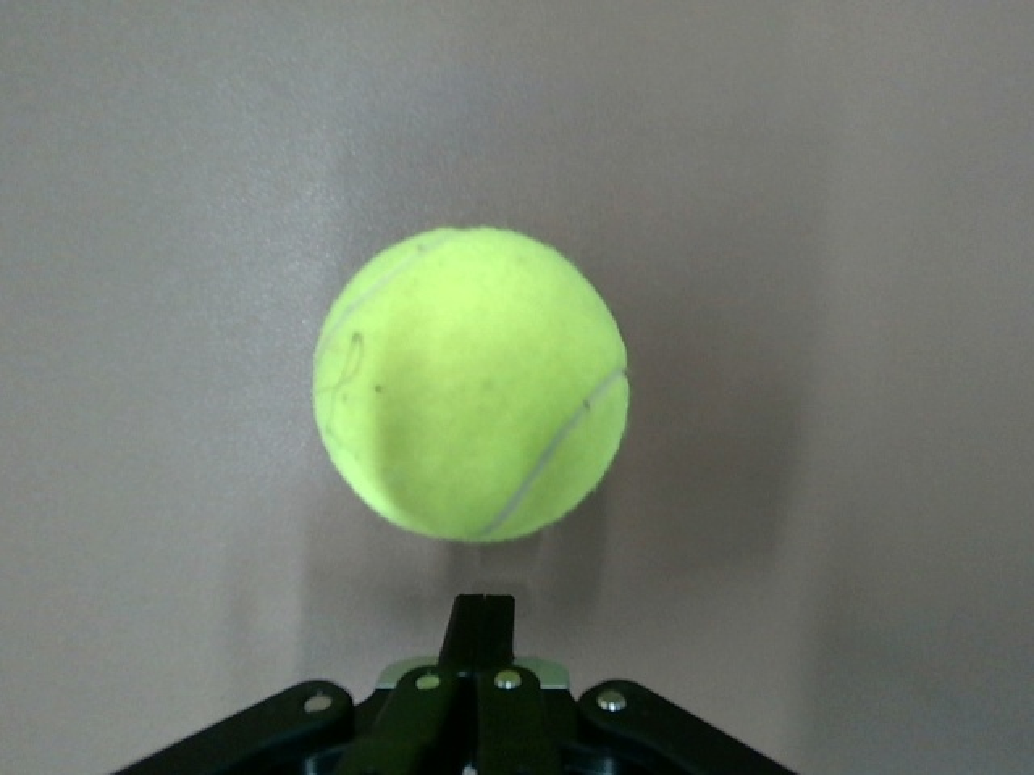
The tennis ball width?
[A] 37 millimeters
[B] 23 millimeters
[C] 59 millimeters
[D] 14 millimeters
[C] 59 millimeters
